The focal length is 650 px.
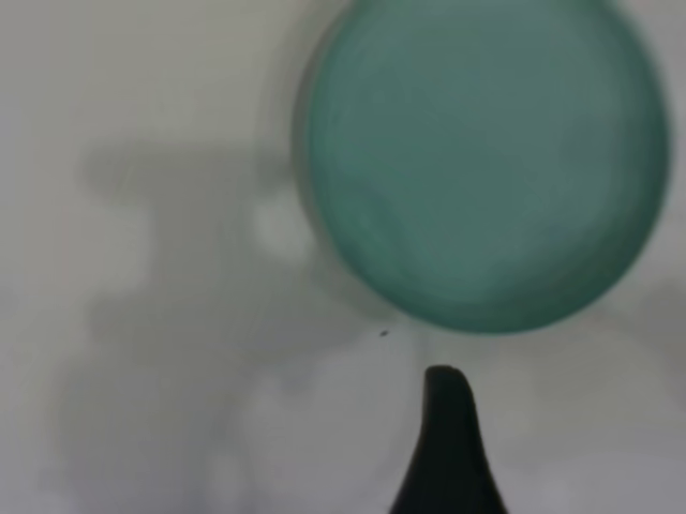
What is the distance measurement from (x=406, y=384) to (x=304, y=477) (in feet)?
0.247

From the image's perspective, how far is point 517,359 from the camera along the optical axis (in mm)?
380

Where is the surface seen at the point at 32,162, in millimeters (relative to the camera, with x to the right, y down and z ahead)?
(-154, -50, 322)

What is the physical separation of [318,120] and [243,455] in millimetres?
183

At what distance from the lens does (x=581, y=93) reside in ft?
1.228

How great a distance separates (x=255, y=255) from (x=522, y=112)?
16.8 centimetres

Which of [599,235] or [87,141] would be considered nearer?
[87,141]

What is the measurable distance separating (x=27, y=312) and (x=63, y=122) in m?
0.095

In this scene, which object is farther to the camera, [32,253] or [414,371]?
[414,371]

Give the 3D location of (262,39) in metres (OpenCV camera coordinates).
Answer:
(-0.045, -0.116, 0.338)

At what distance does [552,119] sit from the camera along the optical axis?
37.2cm

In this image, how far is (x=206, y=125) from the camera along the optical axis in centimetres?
33.6

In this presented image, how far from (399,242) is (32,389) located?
7.92 inches

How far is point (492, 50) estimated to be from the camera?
0.363m

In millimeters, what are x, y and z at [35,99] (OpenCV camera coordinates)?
(-152, -80, 320)

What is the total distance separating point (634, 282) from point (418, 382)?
14.1 cm

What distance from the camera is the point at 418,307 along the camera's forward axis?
1.163 feet

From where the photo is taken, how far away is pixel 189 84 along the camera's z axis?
33.3 cm

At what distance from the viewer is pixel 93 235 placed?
0.330 meters

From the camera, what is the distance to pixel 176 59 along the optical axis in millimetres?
331

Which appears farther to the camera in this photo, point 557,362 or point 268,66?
point 557,362
